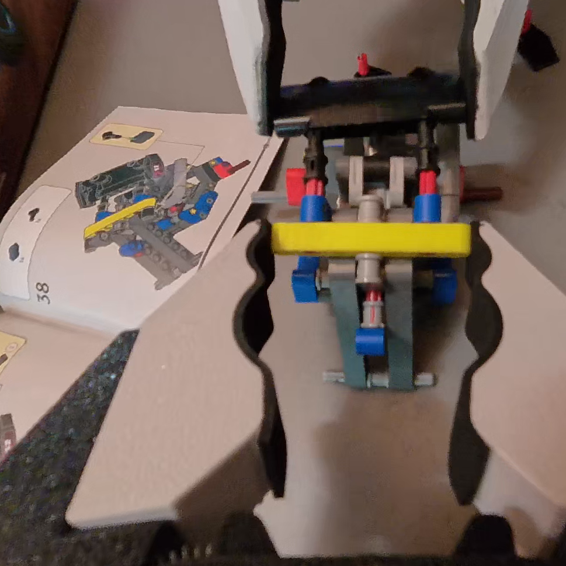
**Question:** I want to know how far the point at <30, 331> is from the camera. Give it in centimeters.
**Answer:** 22.0 cm

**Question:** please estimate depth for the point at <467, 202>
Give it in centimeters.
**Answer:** 18.5 cm

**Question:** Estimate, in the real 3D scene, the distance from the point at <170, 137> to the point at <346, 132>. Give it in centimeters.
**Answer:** 13.5 cm

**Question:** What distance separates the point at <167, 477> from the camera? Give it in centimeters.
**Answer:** 7.0 cm

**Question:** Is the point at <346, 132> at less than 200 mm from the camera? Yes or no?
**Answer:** yes

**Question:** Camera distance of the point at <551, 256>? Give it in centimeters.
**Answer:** 16.3 cm

